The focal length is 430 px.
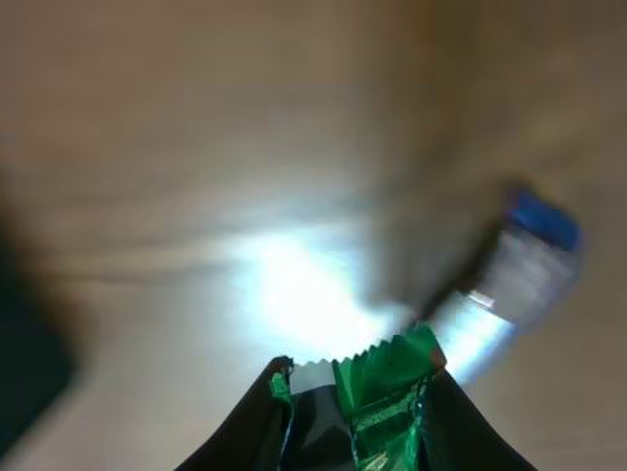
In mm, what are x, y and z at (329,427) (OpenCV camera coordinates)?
(3, 34, 76)

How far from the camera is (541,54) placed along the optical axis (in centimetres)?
14.6

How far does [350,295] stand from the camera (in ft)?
0.675

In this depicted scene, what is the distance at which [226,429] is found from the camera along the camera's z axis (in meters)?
0.064

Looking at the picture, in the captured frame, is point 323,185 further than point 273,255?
No

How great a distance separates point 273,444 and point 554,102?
153mm

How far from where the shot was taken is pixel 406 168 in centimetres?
17.3

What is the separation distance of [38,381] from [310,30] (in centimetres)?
23.8

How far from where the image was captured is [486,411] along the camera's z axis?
22.4 cm

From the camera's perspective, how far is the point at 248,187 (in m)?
0.190

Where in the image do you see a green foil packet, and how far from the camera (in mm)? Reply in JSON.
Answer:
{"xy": [383, 385], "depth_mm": 77}

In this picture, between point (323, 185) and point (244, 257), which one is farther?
point (244, 257)

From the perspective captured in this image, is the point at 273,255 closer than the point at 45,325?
Yes

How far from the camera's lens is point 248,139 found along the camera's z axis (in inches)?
7.09

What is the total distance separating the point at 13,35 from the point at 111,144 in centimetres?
5.3

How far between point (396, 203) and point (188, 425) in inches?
7.65

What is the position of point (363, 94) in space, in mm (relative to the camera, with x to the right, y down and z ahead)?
(20, -55, 164)

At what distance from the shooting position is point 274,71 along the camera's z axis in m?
0.166
